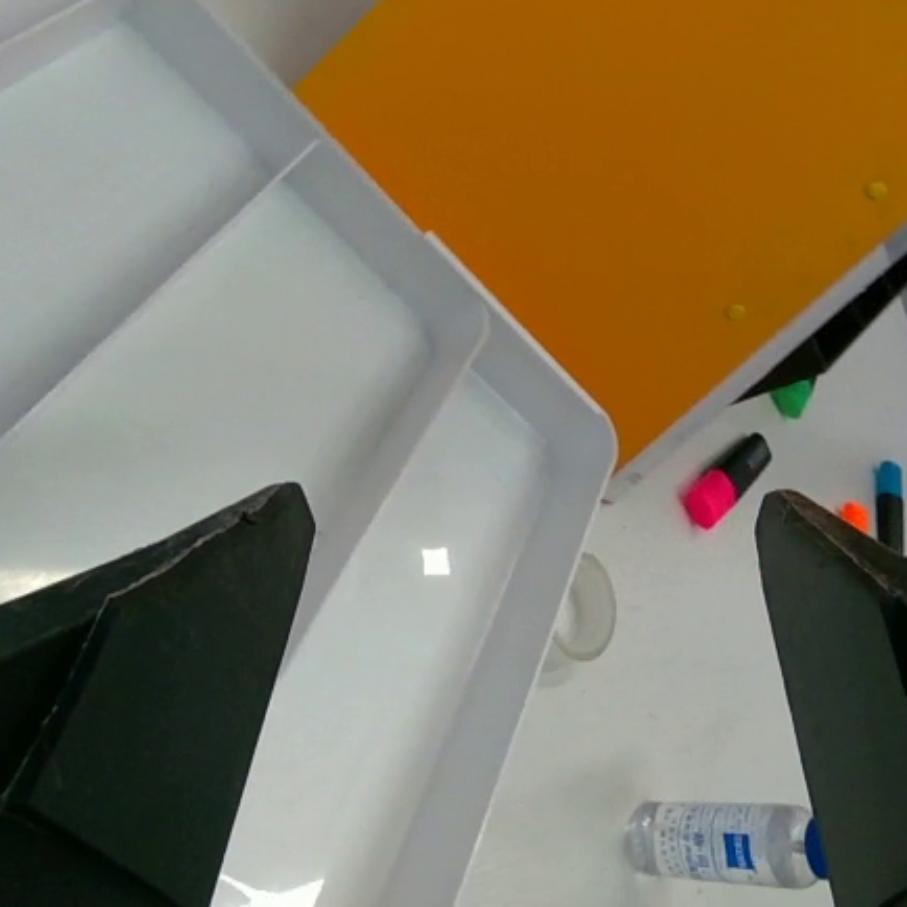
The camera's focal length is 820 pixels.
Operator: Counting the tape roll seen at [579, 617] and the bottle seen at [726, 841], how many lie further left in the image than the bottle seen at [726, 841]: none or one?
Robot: one
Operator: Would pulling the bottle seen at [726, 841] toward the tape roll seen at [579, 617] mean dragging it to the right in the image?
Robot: no
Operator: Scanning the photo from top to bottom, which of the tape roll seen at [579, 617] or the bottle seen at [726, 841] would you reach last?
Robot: the bottle
